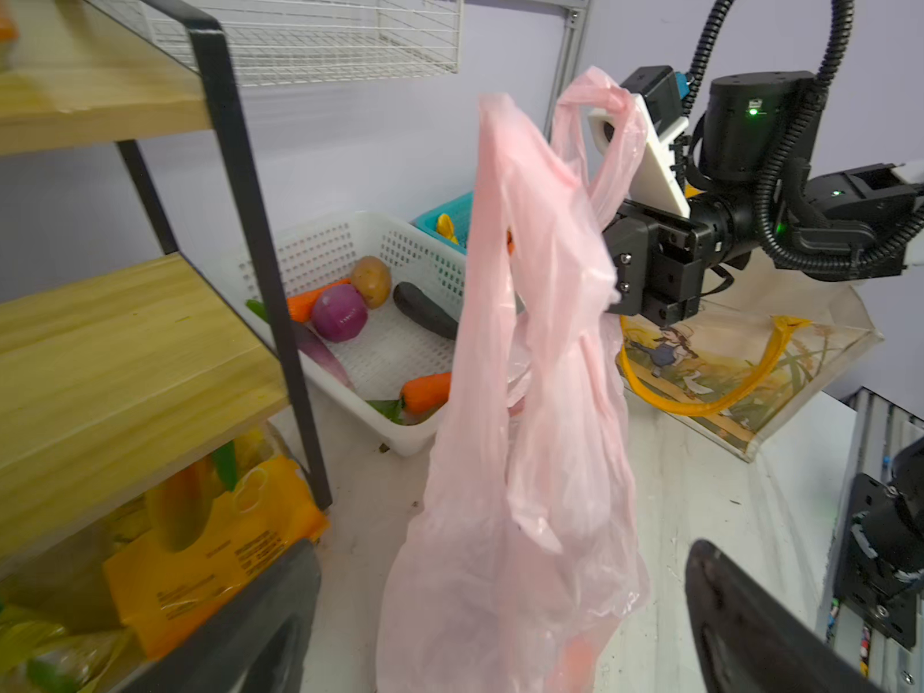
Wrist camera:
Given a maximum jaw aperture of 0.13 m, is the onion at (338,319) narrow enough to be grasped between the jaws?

yes

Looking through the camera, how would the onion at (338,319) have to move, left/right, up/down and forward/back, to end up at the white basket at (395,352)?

0.061 m to the right, 0.041 m down, 0.043 m forward

